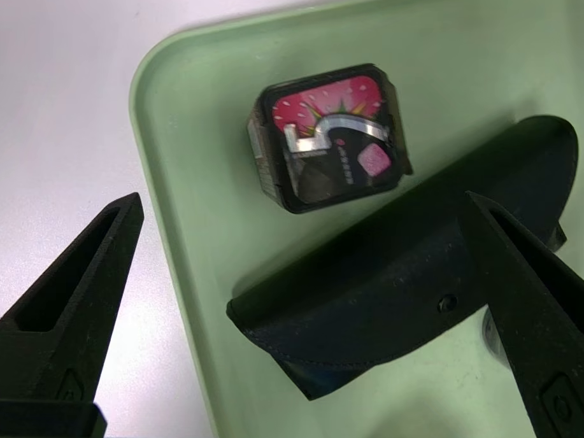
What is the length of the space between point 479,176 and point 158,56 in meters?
0.158

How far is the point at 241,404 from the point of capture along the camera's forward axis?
0.730 feet

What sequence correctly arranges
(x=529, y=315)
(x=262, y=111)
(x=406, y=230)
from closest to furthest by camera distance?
(x=529, y=315) → (x=262, y=111) → (x=406, y=230)

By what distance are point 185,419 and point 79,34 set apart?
20.5 cm

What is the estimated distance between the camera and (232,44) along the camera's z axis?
0.199 meters

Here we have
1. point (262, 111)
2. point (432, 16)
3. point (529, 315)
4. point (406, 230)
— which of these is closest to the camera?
point (529, 315)

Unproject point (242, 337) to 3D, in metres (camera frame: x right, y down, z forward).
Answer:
(-0.027, 0.063, 0.218)

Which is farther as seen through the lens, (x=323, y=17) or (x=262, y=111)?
(x=323, y=17)

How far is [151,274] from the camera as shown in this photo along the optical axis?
0.682ft

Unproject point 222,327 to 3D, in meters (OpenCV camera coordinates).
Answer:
(-0.037, 0.057, 0.216)

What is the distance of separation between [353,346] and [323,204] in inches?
3.39

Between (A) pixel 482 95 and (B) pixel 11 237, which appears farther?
(A) pixel 482 95

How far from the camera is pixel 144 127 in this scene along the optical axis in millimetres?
196

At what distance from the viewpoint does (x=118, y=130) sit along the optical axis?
0.197m

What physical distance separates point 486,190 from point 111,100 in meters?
0.179

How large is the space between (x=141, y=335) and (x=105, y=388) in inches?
1.41

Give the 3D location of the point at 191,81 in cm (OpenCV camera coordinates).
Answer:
(-4.9, -6.7, 19.8)

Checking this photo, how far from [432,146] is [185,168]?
0.420 ft

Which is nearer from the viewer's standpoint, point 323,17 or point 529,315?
point 529,315

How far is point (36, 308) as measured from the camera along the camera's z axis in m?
0.076

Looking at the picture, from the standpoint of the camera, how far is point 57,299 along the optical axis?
0.080 meters

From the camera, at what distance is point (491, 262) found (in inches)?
4.01

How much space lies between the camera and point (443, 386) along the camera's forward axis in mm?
239
